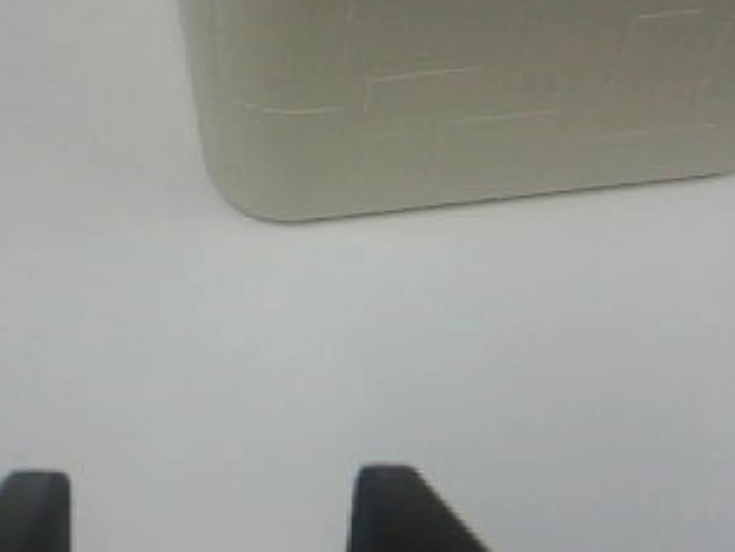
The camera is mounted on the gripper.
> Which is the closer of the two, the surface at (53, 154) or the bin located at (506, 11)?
The bin located at (506, 11)
